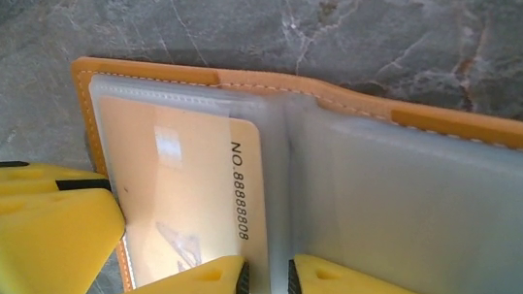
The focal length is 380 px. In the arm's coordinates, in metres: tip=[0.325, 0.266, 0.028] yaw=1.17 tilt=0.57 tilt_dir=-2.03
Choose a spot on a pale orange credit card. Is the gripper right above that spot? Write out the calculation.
Pale orange credit card: pixel (185, 190)
Spot straight below the gripper: (269, 271)
Offset right in the picture ≈ -0.022 m
Offset up in the picture ≈ 0.018 m
Picture right, in the arm's axes = (cos(yaw), sin(yaw)) = (cos(1.17), sin(1.17)) = (0.390, 0.921)
Picture up, in the arm's axes = (-sin(yaw), cos(yaw)) = (-0.921, 0.390)
Move = offset right × picture right + offset up × picture up = -0.022 × (0.390, 0.921) + 0.018 × (-0.921, 0.390) = (-0.025, -0.013) m
Goal = tip + move = (0.325, 0.266) + (-0.025, -0.013) = (0.300, 0.253) m
Distance to move = √((-0.025)² + (-0.013)²) = 0.028 m
Lined up (within 0.02 m)? 0.028 ≥ 0.02, so no
